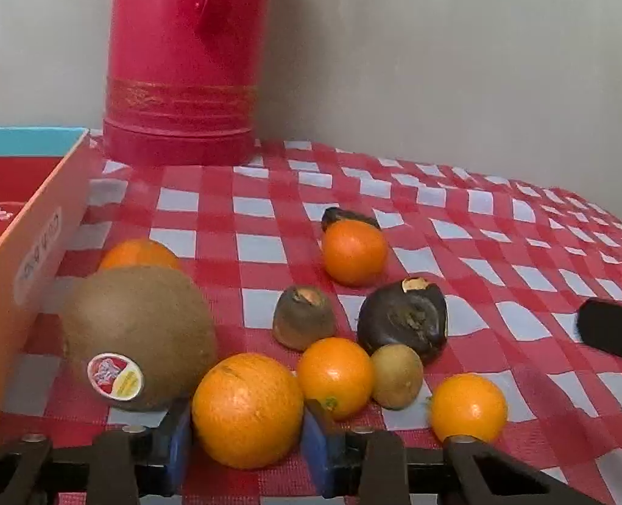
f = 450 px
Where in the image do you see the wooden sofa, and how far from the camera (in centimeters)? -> No wooden sofa in view.
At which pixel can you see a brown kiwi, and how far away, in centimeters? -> (142, 340), 14.4 cm
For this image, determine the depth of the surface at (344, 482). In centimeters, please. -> ~9.5 cm.
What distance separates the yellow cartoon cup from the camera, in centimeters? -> Not in the image.
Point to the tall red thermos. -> (190, 21)
